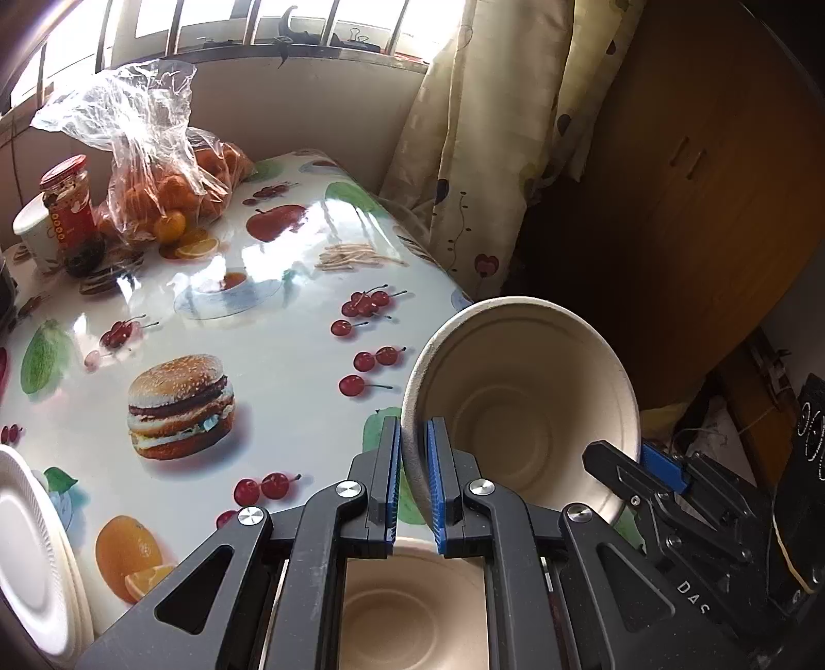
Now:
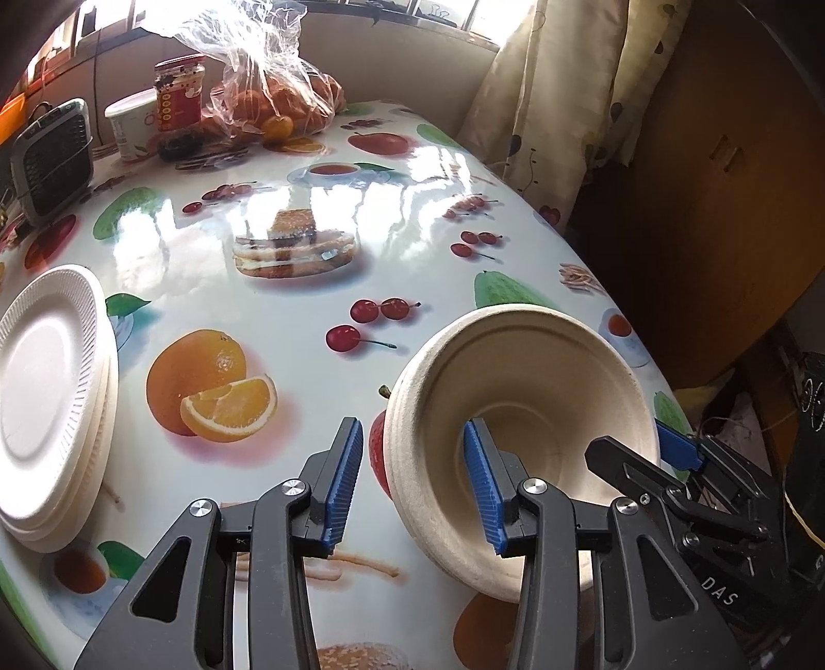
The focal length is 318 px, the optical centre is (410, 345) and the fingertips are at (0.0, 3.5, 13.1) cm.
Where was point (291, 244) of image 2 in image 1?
[176, 412]
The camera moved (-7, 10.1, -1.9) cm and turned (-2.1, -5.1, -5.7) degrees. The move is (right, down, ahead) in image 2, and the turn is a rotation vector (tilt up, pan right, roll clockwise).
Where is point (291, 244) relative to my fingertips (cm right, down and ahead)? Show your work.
Match in image 1: (176, 412)
Lens distortion: too large to triangulate
Depth ≈ 21.8 cm
Right of the camera ≈ -8.9 cm
Down from the camera ≈ -7.6 cm
Offset = (right, down, depth) - fingertips = (-8.9, -7.6, 21.8) - (0.0, 3.5, 13.1) = (-8.9, -11.1, 8.7) cm
Would the fingertips close on that exact spot? no
